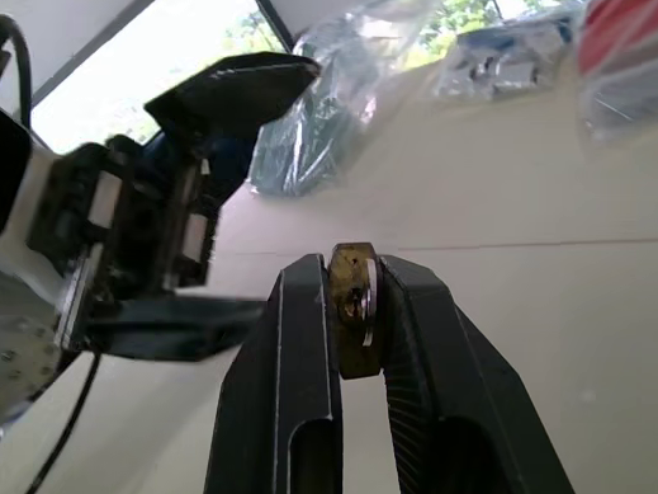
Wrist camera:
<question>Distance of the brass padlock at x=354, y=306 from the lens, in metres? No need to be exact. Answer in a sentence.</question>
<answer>From the lens, the brass padlock at x=354, y=306 is about 0.09 metres away.</answer>
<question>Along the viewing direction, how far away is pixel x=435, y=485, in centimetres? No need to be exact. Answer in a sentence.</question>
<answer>Pixel x=435, y=485 is at a depth of 7 centimetres.</answer>
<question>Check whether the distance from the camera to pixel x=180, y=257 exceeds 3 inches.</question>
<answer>Yes</answer>
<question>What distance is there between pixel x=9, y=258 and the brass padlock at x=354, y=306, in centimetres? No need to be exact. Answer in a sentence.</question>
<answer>The Euclidean distance from pixel x=9, y=258 to the brass padlock at x=354, y=306 measures 13 centimetres.</answer>
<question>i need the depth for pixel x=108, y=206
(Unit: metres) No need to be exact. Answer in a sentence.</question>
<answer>The camera sees pixel x=108, y=206 at a depth of 0.16 metres.</answer>
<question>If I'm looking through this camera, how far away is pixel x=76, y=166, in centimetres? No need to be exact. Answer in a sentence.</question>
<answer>The distance between the lens and pixel x=76, y=166 is 16 centimetres.</answer>
